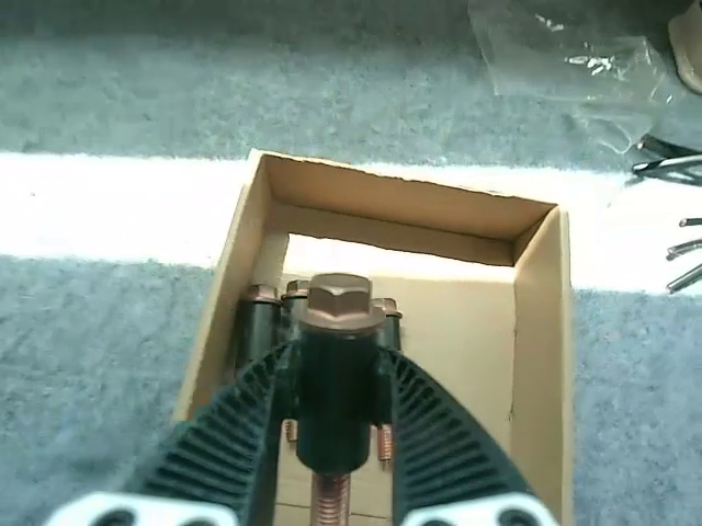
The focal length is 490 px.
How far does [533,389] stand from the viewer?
229mm

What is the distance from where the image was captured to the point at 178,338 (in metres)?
0.24

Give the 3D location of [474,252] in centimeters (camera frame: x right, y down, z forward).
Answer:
(6.2, -0.6, 27.6)

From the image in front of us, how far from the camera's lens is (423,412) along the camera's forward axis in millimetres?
99

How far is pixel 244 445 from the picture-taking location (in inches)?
3.54

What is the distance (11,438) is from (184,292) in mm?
96

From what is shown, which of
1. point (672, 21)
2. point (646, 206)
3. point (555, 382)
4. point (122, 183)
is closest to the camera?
point (555, 382)

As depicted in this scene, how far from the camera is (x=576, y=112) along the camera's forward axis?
0.32 m

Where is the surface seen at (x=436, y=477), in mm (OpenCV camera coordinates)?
(12, 36, 83)

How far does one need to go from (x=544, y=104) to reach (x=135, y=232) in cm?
26.0

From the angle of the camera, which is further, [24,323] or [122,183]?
[122,183]

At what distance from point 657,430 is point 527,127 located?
0.19 m

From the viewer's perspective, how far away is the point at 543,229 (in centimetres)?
24.9

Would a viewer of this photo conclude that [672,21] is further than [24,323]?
Yes

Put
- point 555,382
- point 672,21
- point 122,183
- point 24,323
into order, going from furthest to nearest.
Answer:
point 672,21, point 122,183, point 24,323, point 555,382

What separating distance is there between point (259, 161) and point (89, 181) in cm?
10.9

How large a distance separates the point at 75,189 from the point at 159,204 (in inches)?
1.75

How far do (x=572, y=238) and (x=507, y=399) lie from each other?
10.5cm

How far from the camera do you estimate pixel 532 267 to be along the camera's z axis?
254mm

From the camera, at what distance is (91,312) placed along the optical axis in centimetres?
24.1

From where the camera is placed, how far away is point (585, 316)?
0.897 feet

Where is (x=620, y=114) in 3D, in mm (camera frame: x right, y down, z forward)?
(167, -97, 323)

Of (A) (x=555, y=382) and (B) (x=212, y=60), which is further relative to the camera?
(B) (x=212, y=60)
